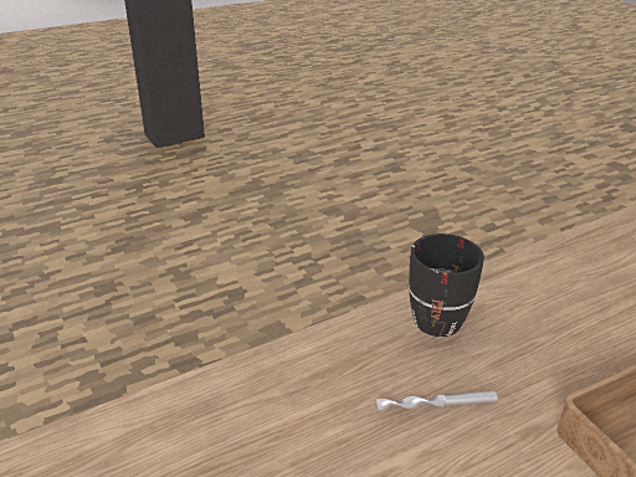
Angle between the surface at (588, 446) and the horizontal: 90°
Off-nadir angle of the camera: 57°
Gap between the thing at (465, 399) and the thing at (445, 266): 8 cm
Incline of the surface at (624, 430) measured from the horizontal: 0°
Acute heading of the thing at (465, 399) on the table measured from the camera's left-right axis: 6°
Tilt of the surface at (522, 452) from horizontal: 0°
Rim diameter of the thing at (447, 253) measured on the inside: 7 cm
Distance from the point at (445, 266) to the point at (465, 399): 16 cm
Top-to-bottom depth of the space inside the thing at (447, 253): 9 cm
